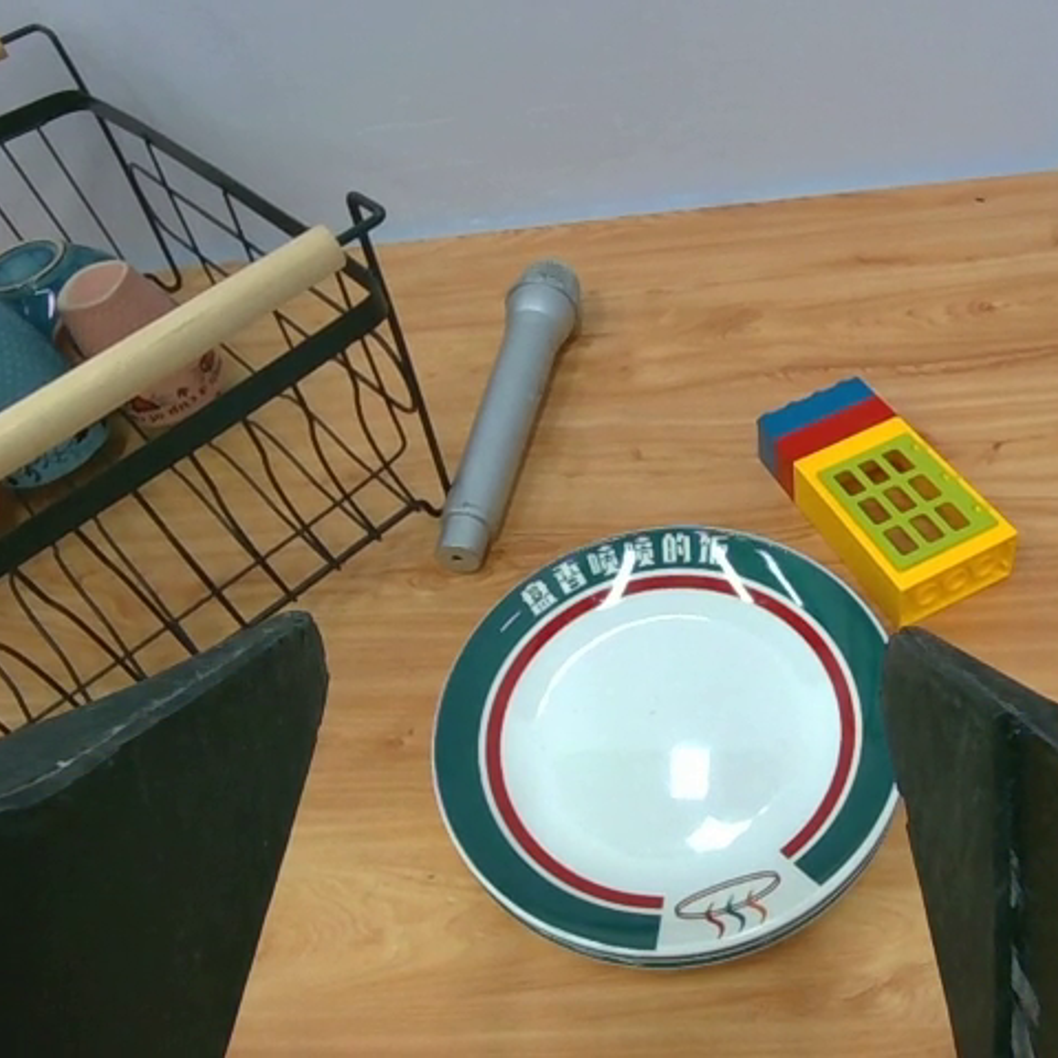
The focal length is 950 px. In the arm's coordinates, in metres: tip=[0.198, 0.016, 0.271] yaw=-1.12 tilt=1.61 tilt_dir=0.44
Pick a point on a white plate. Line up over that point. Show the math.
White plate: pixel (662, 770)
Where the gripper would land: (722, 1051)
Gap right in the picture ≈ -0.019 m
Gap up in the picture ≈ 0.106 m
Picture right, in the arm's axes = (cos(yaw), sin(yaw)) = (cos(-1.12), sin(-1.12)) = (0.436, -0.900)
Picture up, in the arm's axes = (-sin(yaw), cos(yaw)) = (0.900, 0.436)
Move = gap right × picture right + gap up × picture up = -0.019 × (0.436, -0.900) + 0.106 × (0.900, 0.436) = (0.087, 0.063) m
New position = tip + move = (0.198, 0.016) + (0.087, 0.063) = (0.285, 0.079) m
Distance to move = √(0.087² + 0.063²) = 0.107 m
Lined up to begin with (within 0.02 m)? 0.107 ≥ 0.02, so no
